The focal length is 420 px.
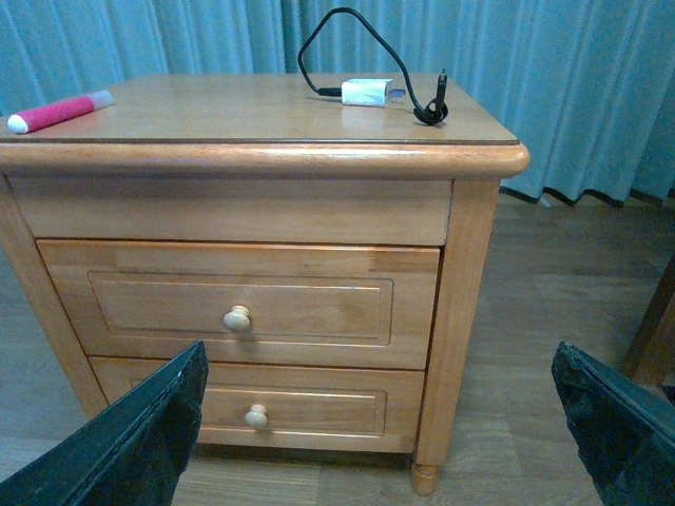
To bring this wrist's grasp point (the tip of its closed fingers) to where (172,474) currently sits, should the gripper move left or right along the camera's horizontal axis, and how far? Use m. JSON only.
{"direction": "left", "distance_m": 0.041}

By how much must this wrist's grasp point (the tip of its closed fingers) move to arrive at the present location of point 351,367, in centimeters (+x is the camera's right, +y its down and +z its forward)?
(0.6, 9.3, 34.3)

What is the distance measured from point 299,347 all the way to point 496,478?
37.3 centimetres

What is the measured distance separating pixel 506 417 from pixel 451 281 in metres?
0.409

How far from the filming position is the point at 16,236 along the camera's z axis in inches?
14.91

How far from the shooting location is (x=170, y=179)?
338 mm

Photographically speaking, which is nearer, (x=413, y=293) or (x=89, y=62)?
(x=413, y=293)

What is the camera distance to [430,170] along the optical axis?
1.022ft

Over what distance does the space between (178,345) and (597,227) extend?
4.021 ft

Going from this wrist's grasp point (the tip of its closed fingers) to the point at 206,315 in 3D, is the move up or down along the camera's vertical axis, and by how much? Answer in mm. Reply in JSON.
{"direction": "down", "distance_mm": 35}

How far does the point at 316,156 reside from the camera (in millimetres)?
311

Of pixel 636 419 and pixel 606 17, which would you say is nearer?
pixel 636 419

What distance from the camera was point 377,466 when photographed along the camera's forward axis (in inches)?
23.92

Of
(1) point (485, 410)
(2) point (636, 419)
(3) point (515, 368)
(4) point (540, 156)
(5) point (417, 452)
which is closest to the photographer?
(2) point (636, 419)

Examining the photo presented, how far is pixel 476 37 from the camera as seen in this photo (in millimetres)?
1146

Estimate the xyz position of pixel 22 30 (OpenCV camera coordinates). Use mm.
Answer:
(-865, -626, 1144)

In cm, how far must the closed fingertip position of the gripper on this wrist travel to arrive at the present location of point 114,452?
5.6

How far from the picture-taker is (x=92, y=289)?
40.7cm

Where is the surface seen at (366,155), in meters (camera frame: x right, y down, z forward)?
(0.021, -0.076, 0.309)

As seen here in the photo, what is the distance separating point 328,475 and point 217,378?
0.828 feet

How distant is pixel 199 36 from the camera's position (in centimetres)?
110.7

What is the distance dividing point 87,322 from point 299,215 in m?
0.262

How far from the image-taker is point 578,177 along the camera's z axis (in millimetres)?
1320

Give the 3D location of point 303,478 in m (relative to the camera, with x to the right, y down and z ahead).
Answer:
(-0.050, 0.313, 0.593)

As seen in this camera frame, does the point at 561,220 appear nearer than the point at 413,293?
No

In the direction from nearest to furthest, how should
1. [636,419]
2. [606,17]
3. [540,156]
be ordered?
1. [636,419]
2. [606,17]
3. [540,156]

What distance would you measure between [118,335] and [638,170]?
1.548 metres
